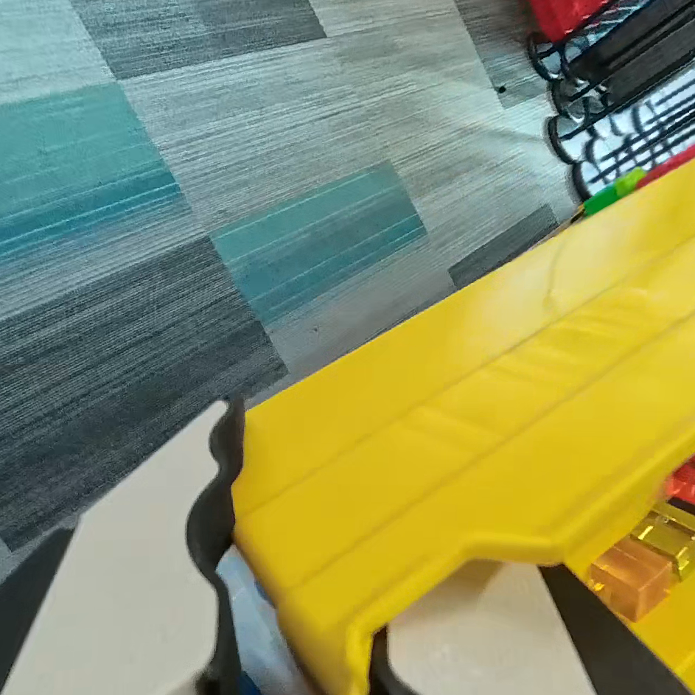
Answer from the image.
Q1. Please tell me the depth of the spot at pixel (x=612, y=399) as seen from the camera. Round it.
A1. roughly 11cm

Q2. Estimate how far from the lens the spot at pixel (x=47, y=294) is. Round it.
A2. roughly 145cm

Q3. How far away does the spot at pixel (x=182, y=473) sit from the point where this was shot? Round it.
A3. roughly 10cm

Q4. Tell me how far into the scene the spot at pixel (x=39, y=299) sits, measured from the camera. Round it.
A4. roughly 143cm

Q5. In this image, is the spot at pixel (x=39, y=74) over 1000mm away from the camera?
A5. yep

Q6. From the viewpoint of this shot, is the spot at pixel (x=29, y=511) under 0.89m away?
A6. nope

